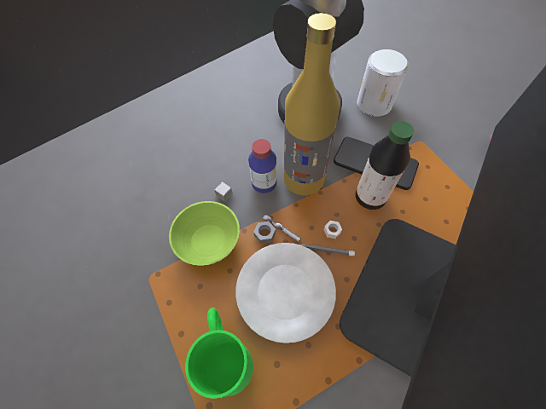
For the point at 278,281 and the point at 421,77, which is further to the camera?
the point at 421,77

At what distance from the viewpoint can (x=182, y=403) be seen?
0.442 meters

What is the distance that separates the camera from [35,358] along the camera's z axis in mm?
473

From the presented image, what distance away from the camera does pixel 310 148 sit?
47.9 cm

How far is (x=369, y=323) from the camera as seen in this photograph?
476mm

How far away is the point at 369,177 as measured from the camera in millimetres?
514

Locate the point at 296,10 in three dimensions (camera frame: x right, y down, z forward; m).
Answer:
(0.034, -0.281, 0.475)

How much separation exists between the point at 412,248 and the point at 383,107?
0.297m

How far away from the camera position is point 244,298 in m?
0.494

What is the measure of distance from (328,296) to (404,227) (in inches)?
7.04

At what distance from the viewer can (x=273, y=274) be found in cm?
52.1

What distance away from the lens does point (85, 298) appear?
51.3 centimetres

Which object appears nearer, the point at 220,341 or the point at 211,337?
the point at 211,337

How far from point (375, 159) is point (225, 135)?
32.3 cm

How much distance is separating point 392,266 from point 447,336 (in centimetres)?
21.9

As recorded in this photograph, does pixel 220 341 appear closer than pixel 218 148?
Yes

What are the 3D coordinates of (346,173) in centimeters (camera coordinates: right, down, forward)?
(14.0, -5.9, 62.0)
